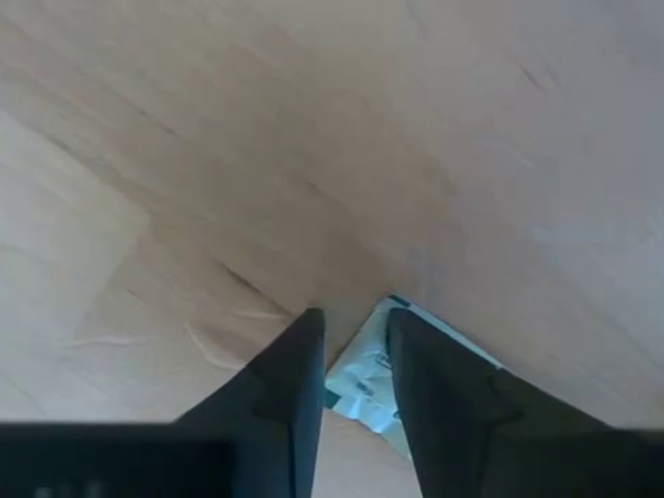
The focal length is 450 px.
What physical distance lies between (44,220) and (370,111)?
2.73 inches

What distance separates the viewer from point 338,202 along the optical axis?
0.094 metres

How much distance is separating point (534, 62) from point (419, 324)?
0.055 meters

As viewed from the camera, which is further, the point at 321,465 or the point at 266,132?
the point at 321,465

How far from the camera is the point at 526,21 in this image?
3.33 inches

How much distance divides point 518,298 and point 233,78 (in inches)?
3.10

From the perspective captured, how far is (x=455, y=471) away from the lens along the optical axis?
2.80 inches

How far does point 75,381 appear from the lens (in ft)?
0.341

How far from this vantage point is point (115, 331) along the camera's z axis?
0.328 feet

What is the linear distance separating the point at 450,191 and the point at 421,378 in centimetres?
3.9

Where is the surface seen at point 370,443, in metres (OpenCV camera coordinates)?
(0.010, 0.051, 0.118)

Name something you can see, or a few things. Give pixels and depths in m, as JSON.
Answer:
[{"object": "sachet", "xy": [361, 371], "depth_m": 0.107}]

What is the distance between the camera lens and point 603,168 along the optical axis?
97 mm

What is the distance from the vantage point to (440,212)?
0.318 feet

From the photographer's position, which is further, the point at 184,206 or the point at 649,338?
the point at 649,338

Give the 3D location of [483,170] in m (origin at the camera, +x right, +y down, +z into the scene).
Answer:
(0.031, -0.016, 0.094)

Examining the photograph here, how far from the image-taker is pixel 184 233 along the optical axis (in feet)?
0.306
